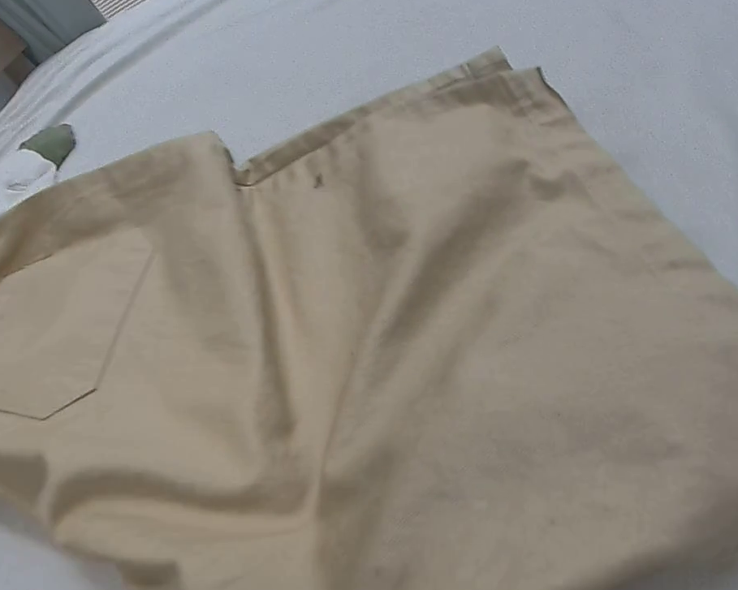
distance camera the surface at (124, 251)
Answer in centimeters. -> 21.1 centimeters
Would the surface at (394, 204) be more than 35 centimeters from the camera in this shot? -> nope
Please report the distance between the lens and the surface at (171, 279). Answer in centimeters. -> 19.4 centimeters
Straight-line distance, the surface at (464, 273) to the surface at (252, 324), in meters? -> 0.086 meters
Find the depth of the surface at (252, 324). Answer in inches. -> 6.6 inches
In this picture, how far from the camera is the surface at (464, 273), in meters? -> 0.173 meters
